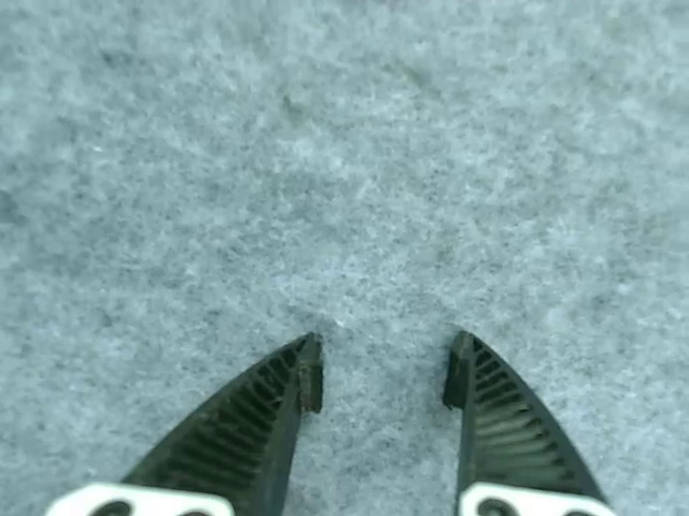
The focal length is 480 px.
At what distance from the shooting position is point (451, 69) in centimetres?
11.4

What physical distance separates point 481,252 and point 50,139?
0.10 meters

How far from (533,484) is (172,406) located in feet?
0.27

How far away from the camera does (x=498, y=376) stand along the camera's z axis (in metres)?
0.10

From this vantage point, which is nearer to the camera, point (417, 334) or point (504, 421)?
point (504, 421)

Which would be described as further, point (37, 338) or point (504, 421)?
point (37, 338)

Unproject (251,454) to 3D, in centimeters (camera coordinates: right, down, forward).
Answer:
(-1.8, 3.4, 8.4)

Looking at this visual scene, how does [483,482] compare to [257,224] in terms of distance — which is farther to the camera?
[257,224]

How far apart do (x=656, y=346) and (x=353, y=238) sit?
84 mm

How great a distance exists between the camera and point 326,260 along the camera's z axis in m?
0.12

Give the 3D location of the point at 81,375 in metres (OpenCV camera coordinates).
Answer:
(-0.064, 0.027, 0.113)

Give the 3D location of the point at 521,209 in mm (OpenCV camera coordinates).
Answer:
(40, -12, 120)

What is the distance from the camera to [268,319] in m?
0.12

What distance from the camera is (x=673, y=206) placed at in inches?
4.85

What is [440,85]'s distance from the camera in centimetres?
11.4

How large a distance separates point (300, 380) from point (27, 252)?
2.68 inches

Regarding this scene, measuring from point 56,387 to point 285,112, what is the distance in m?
0.08

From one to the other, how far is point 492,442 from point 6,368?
107mm

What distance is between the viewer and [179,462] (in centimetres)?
8.0

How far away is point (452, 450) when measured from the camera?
0.12 m

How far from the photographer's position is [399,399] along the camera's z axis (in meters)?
0.12
